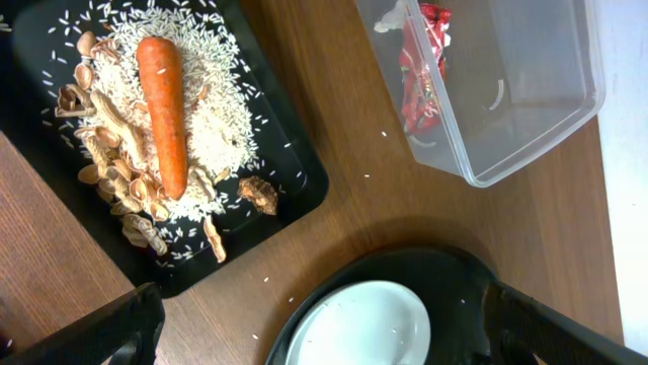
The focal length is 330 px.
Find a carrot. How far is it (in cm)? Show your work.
Pixel: (158, 55)
Endpoints: (155, 38), (181, 197)
Size in the image = √((181 - 155)² + (197 - 38)²) = 161 px
Physical size ≈ 12.8 cm
Depth = focal length × physical size / size in the image = 330 × 12.8 / 161 = 26.2 cm
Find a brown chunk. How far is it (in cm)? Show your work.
Pixel: (257, 191)
Endpoints: (241, 180), (277, 206)
Size in the image = √((277 - 241)² + (206 - 180)²) = 44 px
Physical size ≈ 4.2 cm
Depth = focal length × physical size / size in the image = 330 × 4.2 / 44 = 31.5 cm
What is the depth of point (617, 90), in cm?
44.7
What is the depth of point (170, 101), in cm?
26.3
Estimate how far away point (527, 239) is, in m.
0.475
